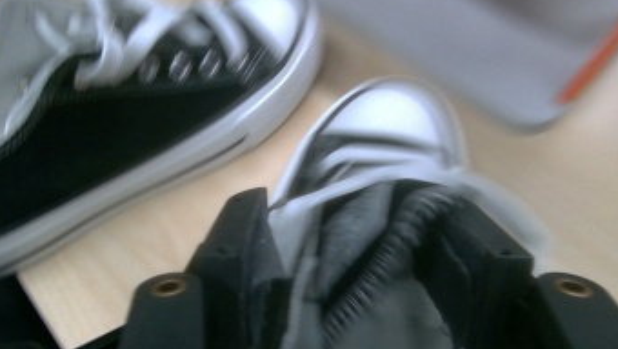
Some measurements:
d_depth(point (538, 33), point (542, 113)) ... 46 millimetres.
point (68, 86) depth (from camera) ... 168 millimetres.
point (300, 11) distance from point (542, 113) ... 162 millimetres.
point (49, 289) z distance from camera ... 196 millimetres.
